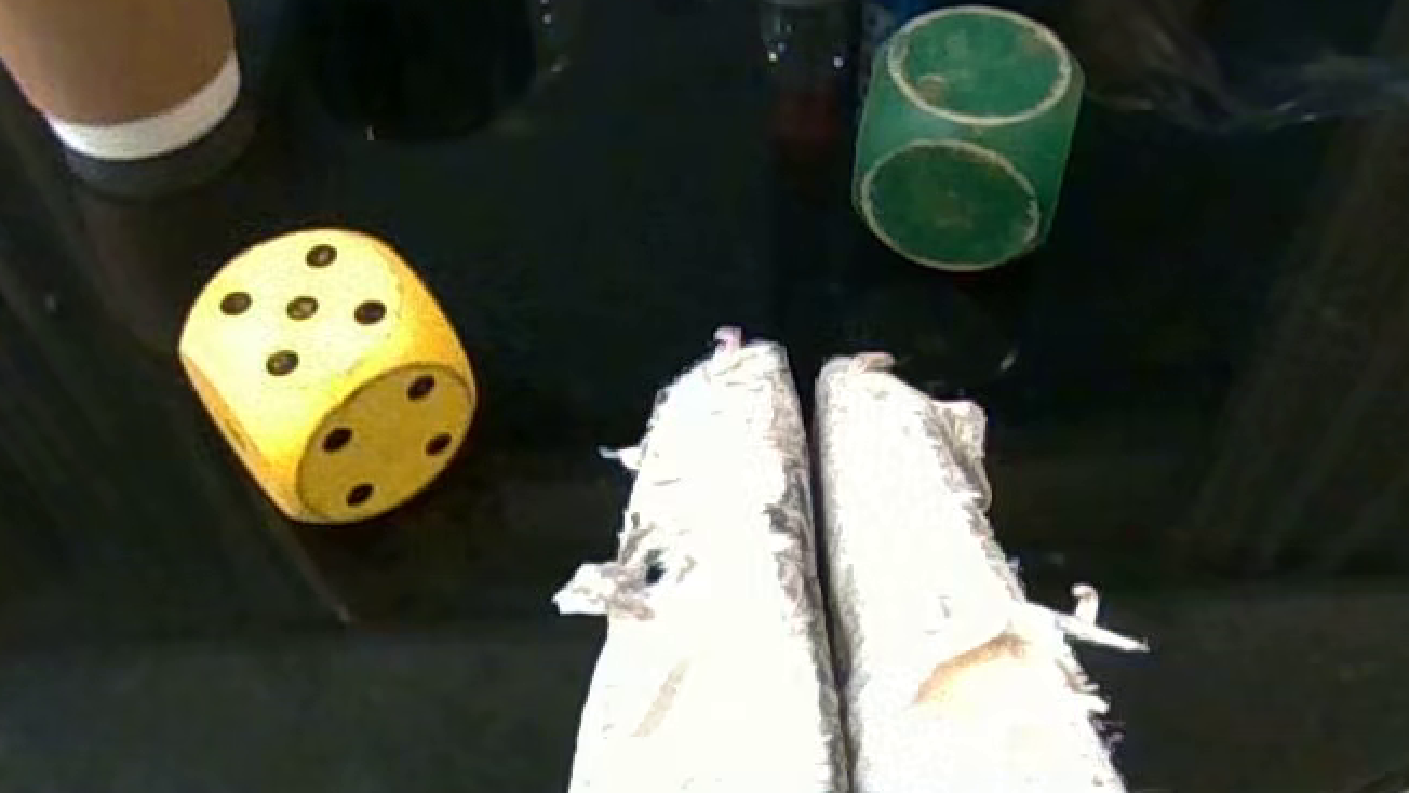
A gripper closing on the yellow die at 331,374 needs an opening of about 5.5 cm.
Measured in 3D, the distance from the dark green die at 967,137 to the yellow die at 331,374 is 15.8 cm.
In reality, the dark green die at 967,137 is 5.1 cm wide.
